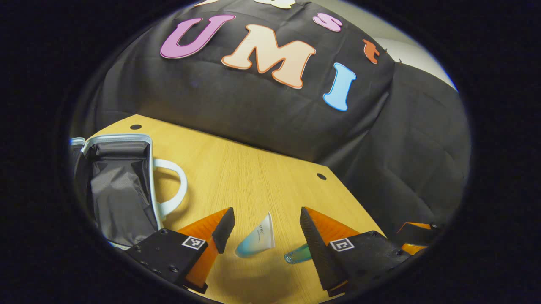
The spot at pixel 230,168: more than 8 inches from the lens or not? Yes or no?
yes

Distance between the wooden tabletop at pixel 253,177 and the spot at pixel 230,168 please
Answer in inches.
3.2 inches

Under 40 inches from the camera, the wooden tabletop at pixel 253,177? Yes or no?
yes

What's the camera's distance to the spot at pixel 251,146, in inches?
25.3 inches

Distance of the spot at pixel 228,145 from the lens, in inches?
22.3 inches

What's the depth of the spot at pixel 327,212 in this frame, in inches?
14.9 inches

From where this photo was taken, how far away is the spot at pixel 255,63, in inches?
16.2 inches

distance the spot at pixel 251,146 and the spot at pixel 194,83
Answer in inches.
16.6 inches

